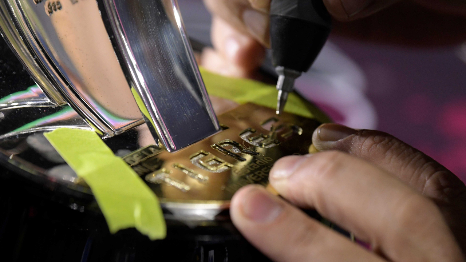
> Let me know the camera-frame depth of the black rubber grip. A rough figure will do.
~187 mm
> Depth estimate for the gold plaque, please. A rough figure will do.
~166 mm
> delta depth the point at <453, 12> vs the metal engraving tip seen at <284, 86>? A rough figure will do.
~39 mm
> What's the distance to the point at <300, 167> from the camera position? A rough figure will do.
~154 mm
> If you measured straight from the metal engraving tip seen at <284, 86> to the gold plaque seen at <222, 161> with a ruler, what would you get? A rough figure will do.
~54 mm
